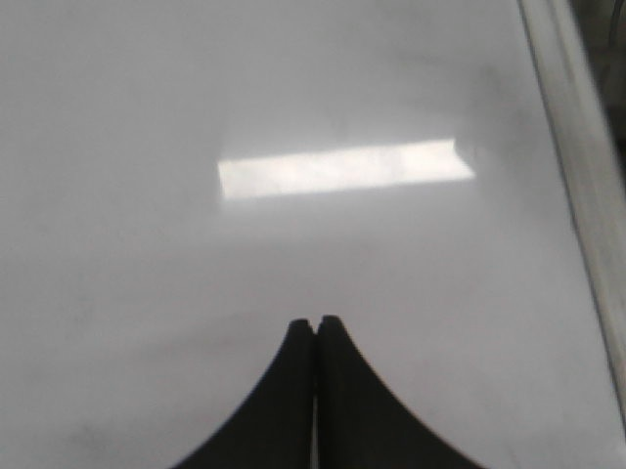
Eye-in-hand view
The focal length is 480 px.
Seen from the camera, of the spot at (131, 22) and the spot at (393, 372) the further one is the spot at (131, 22).
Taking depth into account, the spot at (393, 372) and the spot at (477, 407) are 1.1 inches apart.
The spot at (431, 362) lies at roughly 6.2 inches from the camera.
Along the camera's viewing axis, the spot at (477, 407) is 6.0 inches out.
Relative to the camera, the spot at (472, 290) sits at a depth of 6.5 inches.
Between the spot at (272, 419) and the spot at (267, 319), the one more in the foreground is the spot at (272, 419).
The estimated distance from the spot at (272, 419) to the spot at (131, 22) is 7.8 inches.
